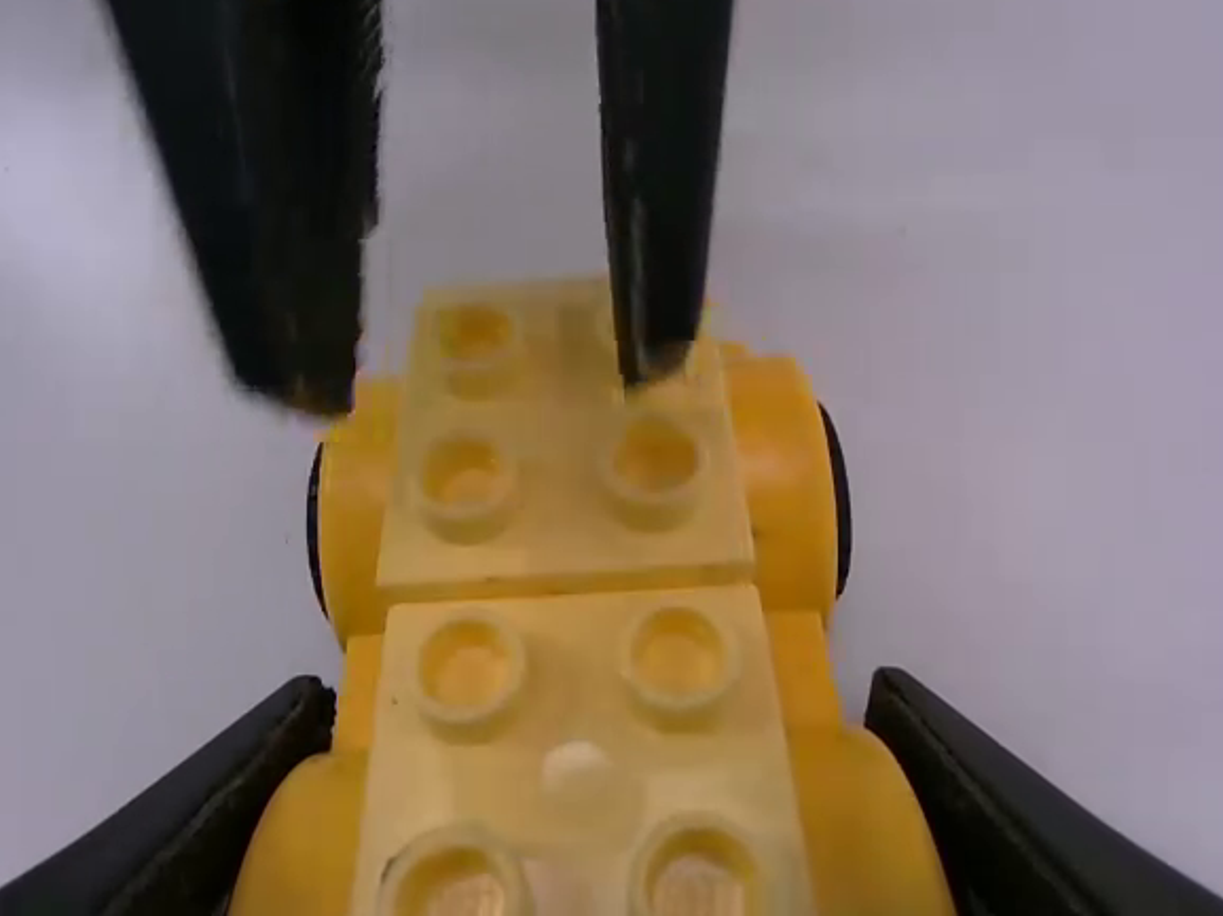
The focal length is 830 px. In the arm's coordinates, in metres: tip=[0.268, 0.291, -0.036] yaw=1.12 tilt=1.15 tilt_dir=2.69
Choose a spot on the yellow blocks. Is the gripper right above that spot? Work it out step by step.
Yellow blocks: at (574, 686)
Spot straight below the gripper: (601, 722)
Offset right in the image: about -0.001 m
Offset up in the image: about -0.008 m (measured in the arm's xy plane; from this camera angle, the point appears above the landing spot)
Image right, in the arm's axes = (cos(yaw), sin(yaw)) = (cos(1.12), sin(1.12)) = (0.436, 0.900)
Image up, in the arm's axes = (-sin(yaw), cos(yaw)) = (-0.900, 0.436)
Move = offset right * image right + offset up * image up = -0.001 * (0.436, 0.900) + (-0.008) * (-0.900, 0.436) = (0.007, -0.004) m
New position = tip + move = (0.268, 0.291) + (0.007, -0.004) = (0.275, 0.287) m
Distance to move = sqrt(0.007^2 + (-0.004)^2) = 0.008 m
Lined up (within 0.02 m)? 0.008 < 0.02, so yes
